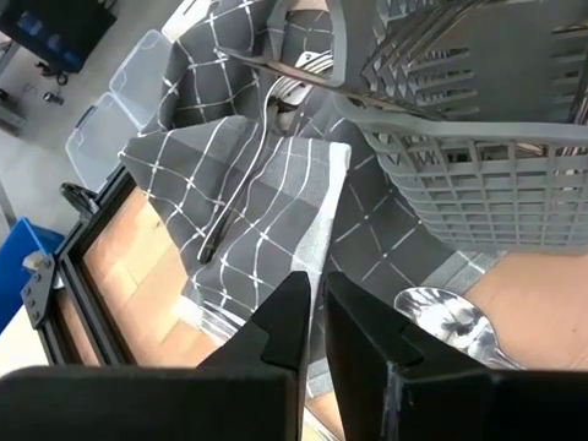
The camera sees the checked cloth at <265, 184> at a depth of 0.305m.
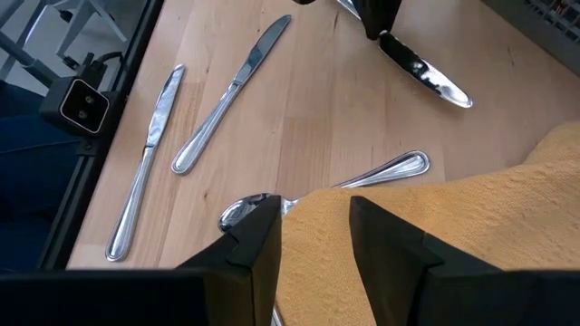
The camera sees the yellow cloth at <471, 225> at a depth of 0.195m.
